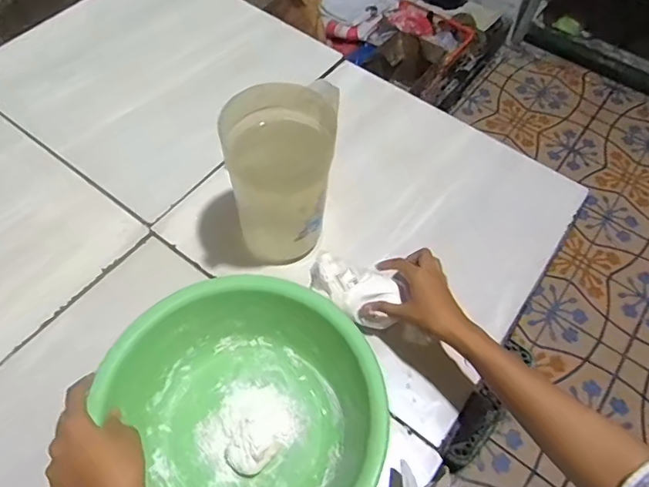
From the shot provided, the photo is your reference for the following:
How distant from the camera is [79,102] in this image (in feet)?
2.526

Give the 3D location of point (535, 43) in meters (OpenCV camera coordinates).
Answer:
(1.008, -0.956, 2.291)

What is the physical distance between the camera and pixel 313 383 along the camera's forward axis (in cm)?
59.3

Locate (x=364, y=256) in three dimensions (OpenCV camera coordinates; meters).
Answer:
(0.066, 0.022, 0.786)

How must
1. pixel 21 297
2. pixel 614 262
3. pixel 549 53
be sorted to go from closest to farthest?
pixel 21 297, pixel 614 262, pixel 549 53

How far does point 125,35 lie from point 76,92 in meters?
0.123

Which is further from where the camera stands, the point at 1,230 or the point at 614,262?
the point at 614,262

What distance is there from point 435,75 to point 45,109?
1385mm

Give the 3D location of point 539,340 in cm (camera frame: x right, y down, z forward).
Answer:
(68.9, 31.2, 153.2)

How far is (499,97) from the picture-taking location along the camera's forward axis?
7.000ft

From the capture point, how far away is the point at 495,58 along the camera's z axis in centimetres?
220.7

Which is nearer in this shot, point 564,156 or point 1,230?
point 1,230

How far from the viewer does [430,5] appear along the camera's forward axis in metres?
2.114

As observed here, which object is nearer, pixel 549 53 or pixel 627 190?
pixel 627 190

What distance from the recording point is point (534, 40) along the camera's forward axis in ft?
7.518

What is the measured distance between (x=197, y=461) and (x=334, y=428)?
0.159 metres

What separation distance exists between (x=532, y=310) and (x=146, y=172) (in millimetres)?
1296

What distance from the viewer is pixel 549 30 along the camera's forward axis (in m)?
2.242

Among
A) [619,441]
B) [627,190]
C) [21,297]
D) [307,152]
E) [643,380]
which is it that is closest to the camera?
[619,441]

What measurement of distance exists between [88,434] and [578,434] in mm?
451

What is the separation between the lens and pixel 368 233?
0.787m

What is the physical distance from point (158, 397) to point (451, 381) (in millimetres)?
357

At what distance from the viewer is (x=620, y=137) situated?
2011mm
